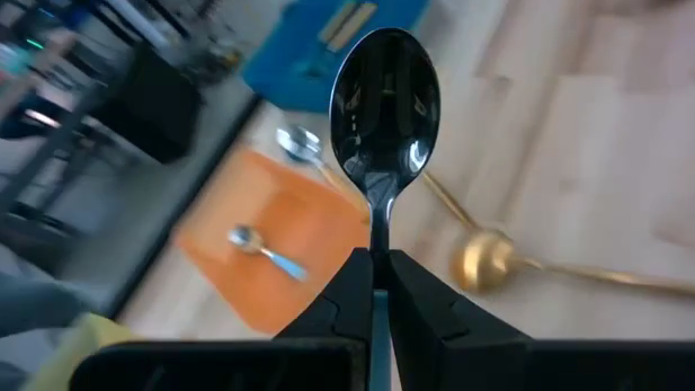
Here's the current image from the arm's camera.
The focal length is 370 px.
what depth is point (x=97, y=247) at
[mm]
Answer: Roughly 2434 mm.
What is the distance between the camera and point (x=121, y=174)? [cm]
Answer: 284.7 cm.
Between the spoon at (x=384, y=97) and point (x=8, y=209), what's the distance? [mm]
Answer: Just about 3119 mm.
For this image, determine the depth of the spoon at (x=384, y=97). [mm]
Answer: I'd say 102 mm.
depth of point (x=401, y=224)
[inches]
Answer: I'd estimate 13.2 in.
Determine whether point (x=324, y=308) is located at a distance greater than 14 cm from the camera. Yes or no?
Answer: No.
